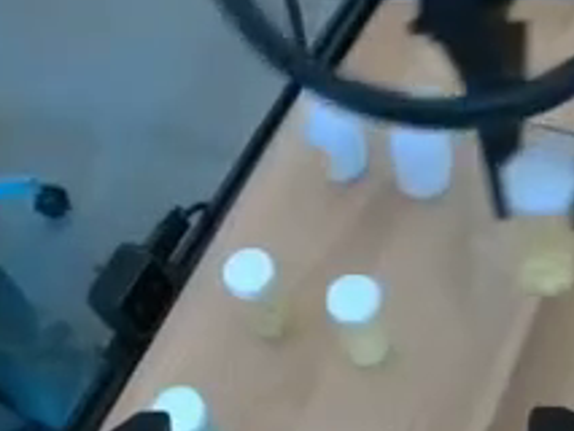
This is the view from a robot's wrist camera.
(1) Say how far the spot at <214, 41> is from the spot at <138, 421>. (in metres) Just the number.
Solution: 1.97
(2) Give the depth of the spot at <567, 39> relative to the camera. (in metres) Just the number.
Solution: 0.45
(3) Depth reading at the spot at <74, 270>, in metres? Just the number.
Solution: 1.73
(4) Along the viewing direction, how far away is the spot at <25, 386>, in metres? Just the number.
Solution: 1.29
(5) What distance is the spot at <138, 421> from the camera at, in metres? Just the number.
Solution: 0.10
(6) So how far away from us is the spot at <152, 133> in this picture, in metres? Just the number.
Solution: 1.90
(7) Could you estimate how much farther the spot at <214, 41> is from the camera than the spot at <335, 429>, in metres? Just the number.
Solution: 1.56
